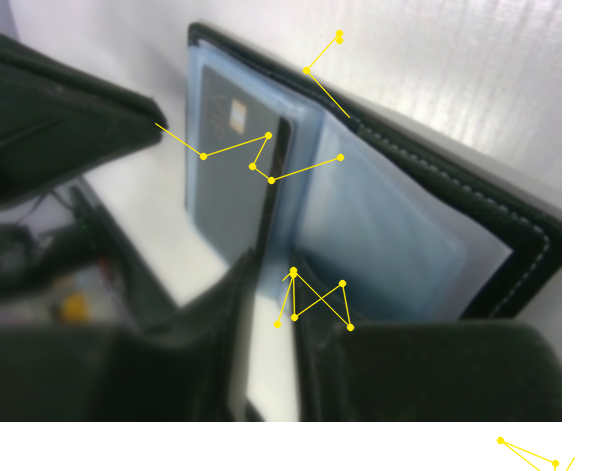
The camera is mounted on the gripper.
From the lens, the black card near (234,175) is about 5.8 inches away.
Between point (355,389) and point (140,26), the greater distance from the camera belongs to point (140,26).
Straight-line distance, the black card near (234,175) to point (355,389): 4.8 inches.
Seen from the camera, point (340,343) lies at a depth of 1.3 inches.
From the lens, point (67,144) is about 5.8 inches away.
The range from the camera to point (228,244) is 6.6 inches.
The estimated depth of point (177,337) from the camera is 2.7 inches.
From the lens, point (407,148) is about 3.7 inches away.
